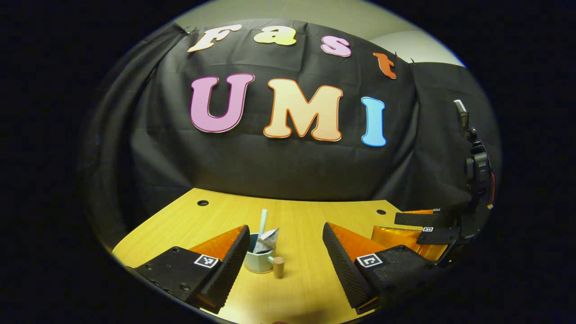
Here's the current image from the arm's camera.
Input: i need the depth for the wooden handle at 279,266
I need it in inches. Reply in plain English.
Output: Looking through the camera, the wooden handle at 279,266 is about 8.0 in away.
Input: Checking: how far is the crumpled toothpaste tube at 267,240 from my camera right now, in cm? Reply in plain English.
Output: Along the camera's viewing axis, the crumpled toothpaste tube at 267,240 is 23.3 cm out.
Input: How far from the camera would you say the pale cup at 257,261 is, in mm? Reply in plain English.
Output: From where the picture was taken, the pale cup at 257,261 is about 223 mm away.
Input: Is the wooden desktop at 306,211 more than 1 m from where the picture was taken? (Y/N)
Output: N
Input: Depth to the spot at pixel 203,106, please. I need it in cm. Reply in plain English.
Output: Relative to the camera, the spot at pixel 203,106 sits at a depth of 50.4 cm.
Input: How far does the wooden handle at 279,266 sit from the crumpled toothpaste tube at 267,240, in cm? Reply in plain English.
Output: Taking depth into account, the crumpled toothpaste tube at 267,240 and the wooden handle at 279,266 are 6.6 cm apart.
